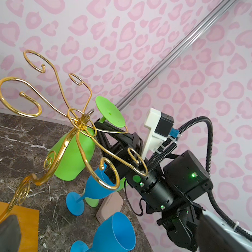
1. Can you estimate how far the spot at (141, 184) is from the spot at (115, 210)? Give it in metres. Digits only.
0.398
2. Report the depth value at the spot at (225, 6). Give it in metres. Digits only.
0.821
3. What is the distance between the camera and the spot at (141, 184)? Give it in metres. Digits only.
0.360
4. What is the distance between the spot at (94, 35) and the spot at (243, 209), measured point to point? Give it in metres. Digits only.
0.801
